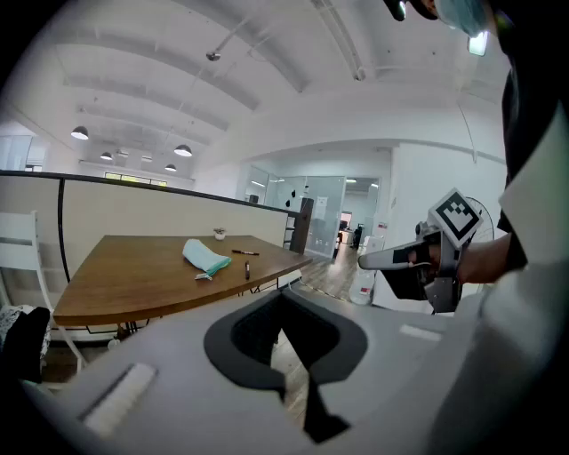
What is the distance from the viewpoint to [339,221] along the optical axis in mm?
3540

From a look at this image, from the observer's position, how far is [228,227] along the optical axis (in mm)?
984

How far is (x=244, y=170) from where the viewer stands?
3.87 m

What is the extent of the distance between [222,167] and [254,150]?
1498mm

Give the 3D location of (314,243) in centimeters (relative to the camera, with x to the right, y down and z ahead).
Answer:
(95.9, 57.8, 394.0)

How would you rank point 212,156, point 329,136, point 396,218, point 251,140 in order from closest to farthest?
point 396,218 → point 329,136 → point 251,140 → point 212,156

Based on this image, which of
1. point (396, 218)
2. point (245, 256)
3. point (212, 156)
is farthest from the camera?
point (212, 156)

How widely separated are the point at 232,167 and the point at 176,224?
3509 mm

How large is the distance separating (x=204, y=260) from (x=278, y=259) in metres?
0.37

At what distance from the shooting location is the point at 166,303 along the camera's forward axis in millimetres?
222

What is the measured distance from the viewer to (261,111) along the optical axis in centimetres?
277.2

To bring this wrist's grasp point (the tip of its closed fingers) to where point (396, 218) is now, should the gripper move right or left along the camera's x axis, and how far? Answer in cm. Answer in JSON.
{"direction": "right", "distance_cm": 146.4}

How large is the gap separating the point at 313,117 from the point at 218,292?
271.1 centimetres

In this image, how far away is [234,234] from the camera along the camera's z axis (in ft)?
3.38

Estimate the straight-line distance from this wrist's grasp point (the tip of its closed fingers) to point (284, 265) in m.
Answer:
0.52

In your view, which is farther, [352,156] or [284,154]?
[352,156]

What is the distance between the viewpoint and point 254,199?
3001 millimetres

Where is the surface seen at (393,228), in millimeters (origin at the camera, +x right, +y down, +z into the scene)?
(1487, 55, 1498)

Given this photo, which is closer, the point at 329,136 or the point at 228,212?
the point at 228,212

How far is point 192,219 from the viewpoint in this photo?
0.76 metres

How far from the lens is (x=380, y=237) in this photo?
2.20 m

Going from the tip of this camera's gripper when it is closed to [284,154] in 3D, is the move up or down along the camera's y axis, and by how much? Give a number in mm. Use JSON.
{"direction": "up", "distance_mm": 1510}

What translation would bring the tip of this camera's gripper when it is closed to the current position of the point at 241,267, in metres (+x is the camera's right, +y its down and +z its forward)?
(-0.171, 0.116, 0.399)

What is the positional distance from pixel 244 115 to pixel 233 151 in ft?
3.74

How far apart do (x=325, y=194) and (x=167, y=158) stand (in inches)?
218.20

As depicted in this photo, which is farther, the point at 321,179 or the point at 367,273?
the point at 321,179

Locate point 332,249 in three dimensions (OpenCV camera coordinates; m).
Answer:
(1.404, 0.694, 3.625)
